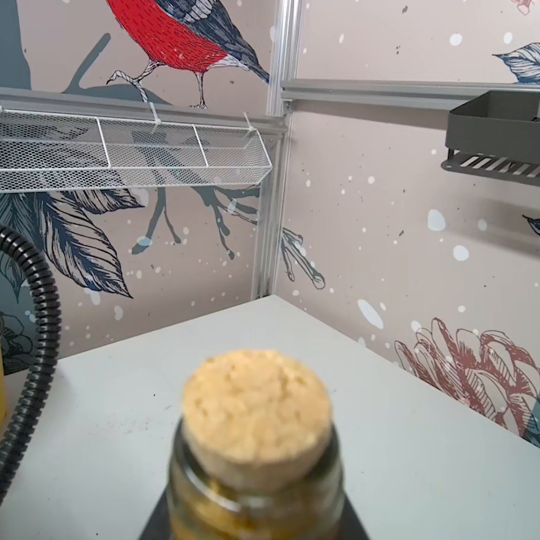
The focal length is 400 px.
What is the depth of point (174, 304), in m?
0.818
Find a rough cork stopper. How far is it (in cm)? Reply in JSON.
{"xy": [254, 405], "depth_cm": 6.1}
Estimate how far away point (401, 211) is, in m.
0.686
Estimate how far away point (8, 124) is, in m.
0.508
